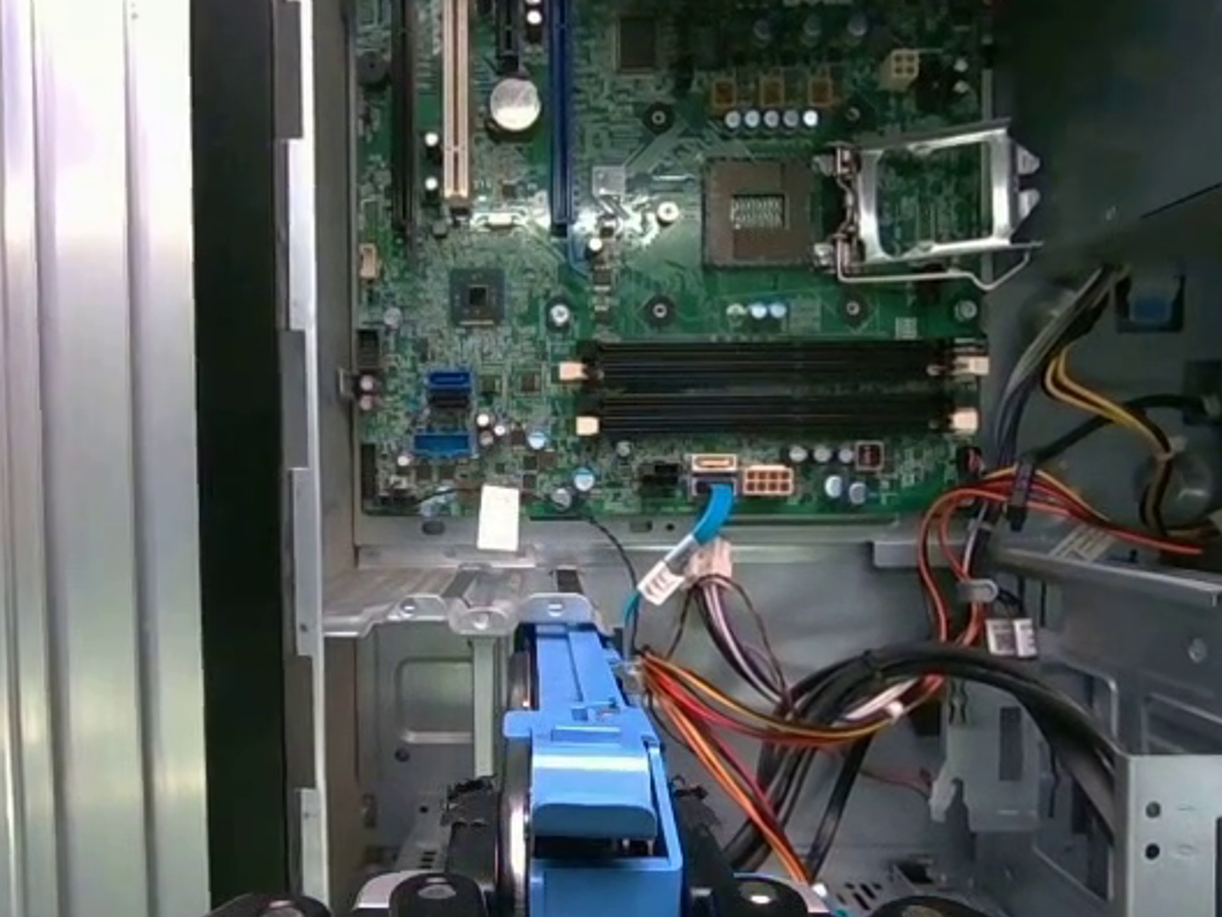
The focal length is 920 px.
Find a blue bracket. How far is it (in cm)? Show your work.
Position in the image: (600, 844)
Endpoints: (528, 838), (673, 826)
Size in pixels = √((673 − 528)² + (838 − 826)²) = 145 px
Actual size ≈ 2.0 cm
Distance from the camera = focal length × actual size ÷ size in pixels = 920 × 2.0 ÷ 145 = 12.7 cm
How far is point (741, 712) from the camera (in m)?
0.307
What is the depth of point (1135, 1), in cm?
27.3
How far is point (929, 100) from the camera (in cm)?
35.3
